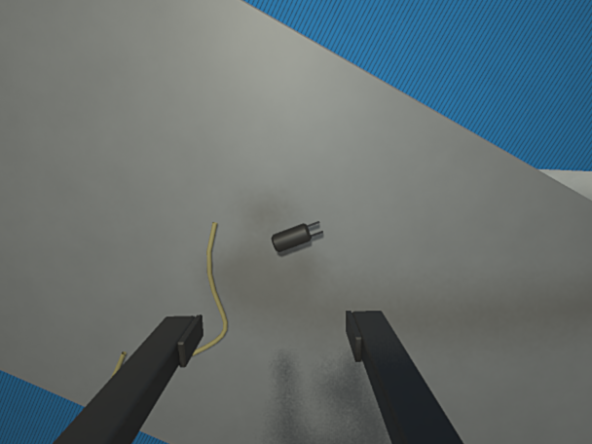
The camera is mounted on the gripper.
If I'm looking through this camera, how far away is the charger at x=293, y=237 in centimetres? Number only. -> 36.0
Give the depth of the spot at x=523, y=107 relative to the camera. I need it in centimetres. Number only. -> 105.2
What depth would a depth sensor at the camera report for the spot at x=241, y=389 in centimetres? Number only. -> 42.8
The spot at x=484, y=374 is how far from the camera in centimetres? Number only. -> 41.5
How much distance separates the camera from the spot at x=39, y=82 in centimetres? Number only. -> 35.5
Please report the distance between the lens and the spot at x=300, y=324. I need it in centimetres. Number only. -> 40.7
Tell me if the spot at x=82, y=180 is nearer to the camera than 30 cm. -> No
